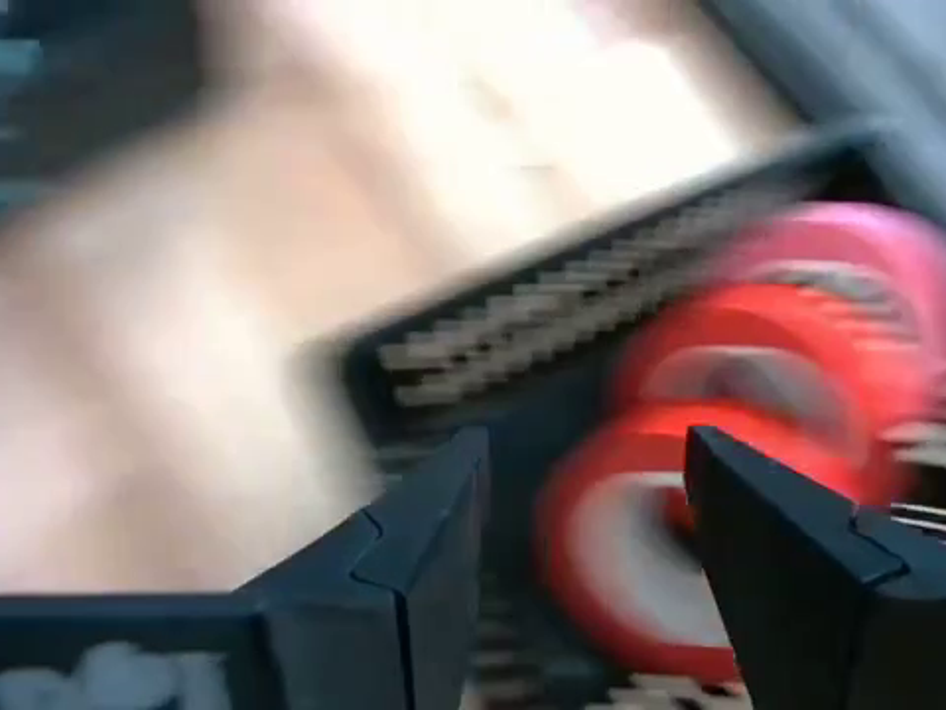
- the red tape roll at pixel (625, 580) alignment move from the tool axis: Right 0.9cm, then down 4.7cm.
- forward gap from the fingertips along the approach axis to the red tape roll at pixel (625, 580): 2.5cm.
